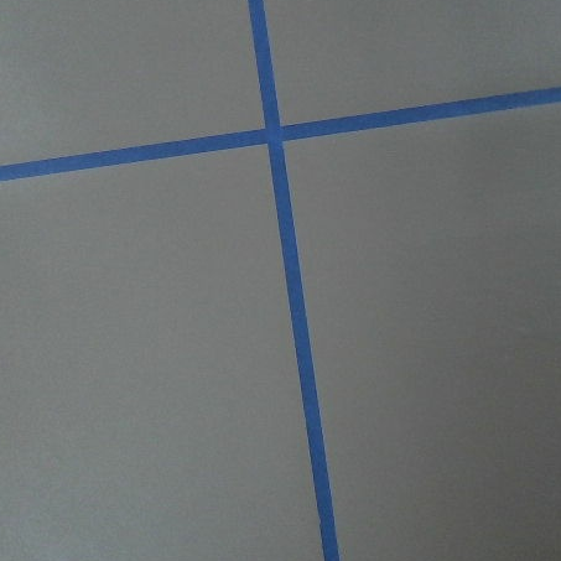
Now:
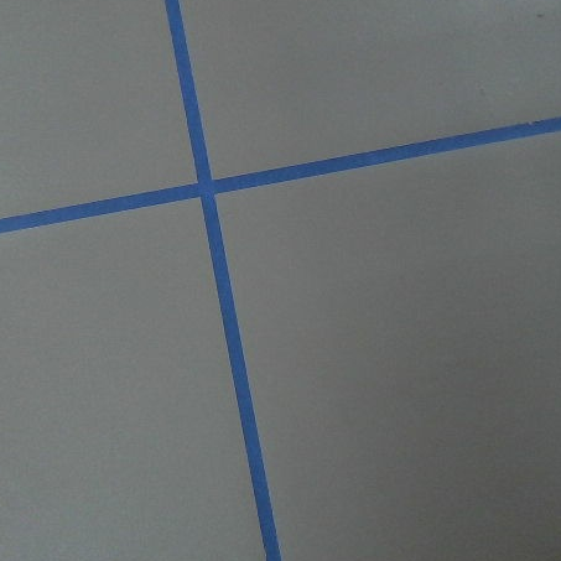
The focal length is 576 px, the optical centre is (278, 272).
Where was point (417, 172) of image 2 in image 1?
[504, 127]
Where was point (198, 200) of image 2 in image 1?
[265, 146]
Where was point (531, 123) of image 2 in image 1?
out of view
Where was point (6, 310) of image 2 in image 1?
[60, 254]
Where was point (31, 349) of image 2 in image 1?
[84, 297]
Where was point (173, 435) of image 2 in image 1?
[228, 393]
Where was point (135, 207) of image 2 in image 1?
[197, 152]
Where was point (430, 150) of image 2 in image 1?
[519, 103]
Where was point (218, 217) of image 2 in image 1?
[285, 166]
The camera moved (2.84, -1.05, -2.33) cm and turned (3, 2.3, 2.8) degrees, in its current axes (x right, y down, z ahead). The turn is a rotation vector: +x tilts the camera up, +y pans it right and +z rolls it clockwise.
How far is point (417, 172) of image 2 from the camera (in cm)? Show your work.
Same point in image 1: (504, 127)
Lens distortion: small
With the camera's turn undone = (504, 127) rotated by (-3, -2.3, -2.8) degrees = (469, 151)
Parallax in x = 469 − 417 = 52 px
Pixels from centre = 469 − 278 = 191 px
Depth = (focal length × move right − pixels from centre × move ahead) / parallax = (576 × 2.84 − 191 × (-2.33)) / 52 = (1635.84 − (-445.03)) / 52 = 2080.87 / 52 = 40.0 cm
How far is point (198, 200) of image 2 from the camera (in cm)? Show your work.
Same point in image 1: (265, 146)
Lens distortion: small
With the camera's turn undone = (265, 146) rotated by (-3, -2.3, -2.8) degrees = (237, 178)
Parallax in x = 237 − 198 = 39 px
Pixels from centre = 237 − 278 = -41 px
Depth = (focal length × move right − pixels from centre × move ahead) / parallax = (576 × 2.84 − (-41) × (-2.33)) / 39 = (1635.84 − 95.53) / 39 = 1540.31 / 39 = 39.5 cm
